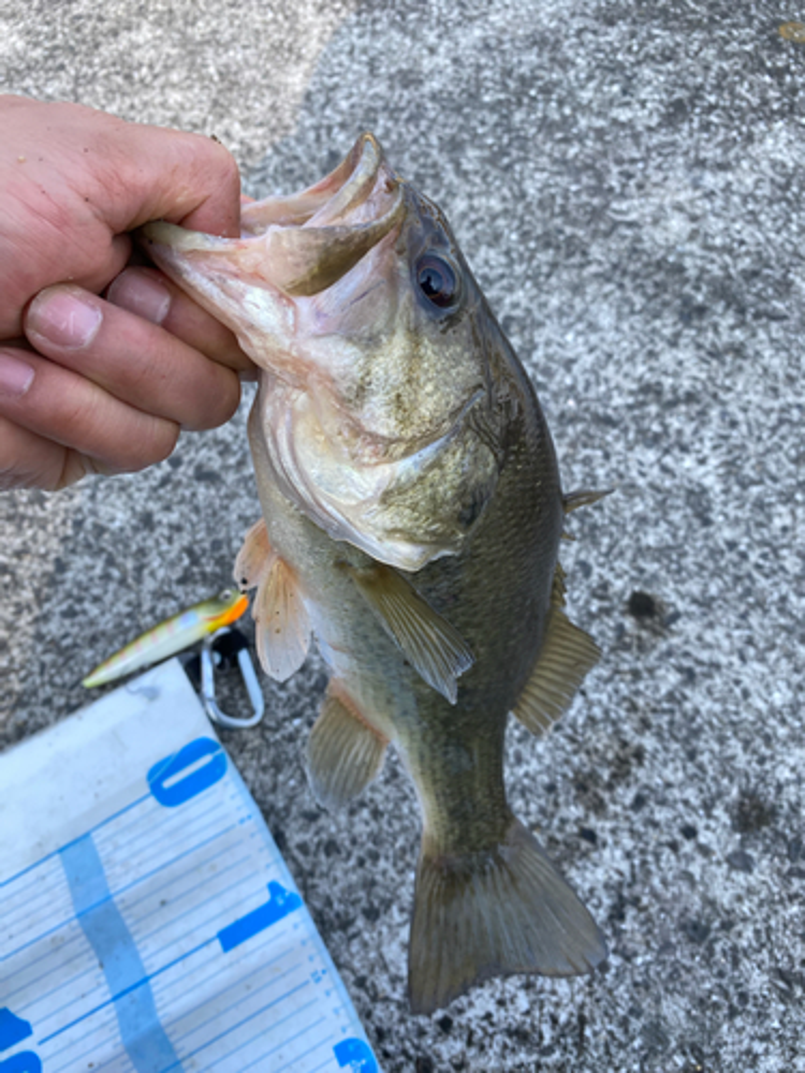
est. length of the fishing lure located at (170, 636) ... 105 millimeters
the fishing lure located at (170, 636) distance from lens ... 543 millimeters
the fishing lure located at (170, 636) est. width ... 18 millimeters
